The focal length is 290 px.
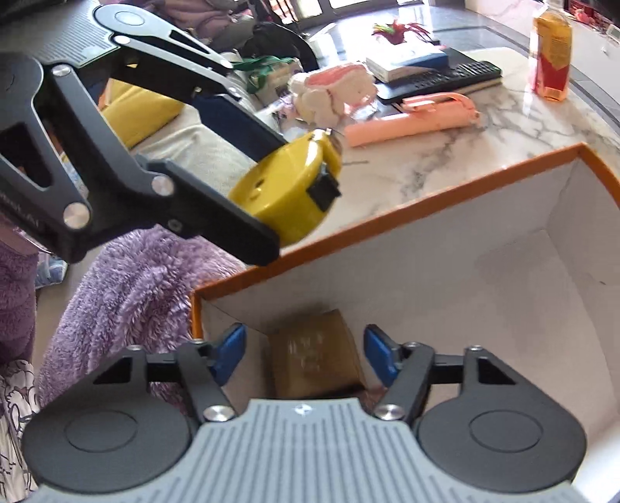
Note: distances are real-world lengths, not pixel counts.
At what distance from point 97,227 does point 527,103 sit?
0.493 meters

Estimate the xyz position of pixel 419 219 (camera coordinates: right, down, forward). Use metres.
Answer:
(0.066, -0.025, 0.157)

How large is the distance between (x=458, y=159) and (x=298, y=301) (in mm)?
242

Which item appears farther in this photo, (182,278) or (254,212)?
(182,278)

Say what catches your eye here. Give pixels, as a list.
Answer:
- brown packet [314, 356]

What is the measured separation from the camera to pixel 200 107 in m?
0.111

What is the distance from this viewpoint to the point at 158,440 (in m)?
0.042

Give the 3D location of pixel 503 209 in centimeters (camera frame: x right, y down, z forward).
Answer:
(14.1, -3.8, 17.0)

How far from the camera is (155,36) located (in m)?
0.092

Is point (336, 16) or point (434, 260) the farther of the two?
point (336, 16)

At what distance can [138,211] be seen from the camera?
0.070 m

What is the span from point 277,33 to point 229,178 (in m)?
0.780

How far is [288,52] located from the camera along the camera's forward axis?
0.807 metres

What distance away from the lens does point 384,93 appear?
0.332 meters

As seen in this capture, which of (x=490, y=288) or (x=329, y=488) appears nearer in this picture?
(x=329, y=488)

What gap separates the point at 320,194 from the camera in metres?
0.101

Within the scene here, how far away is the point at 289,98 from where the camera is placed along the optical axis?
1.226ft

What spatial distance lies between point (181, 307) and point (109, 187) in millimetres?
133
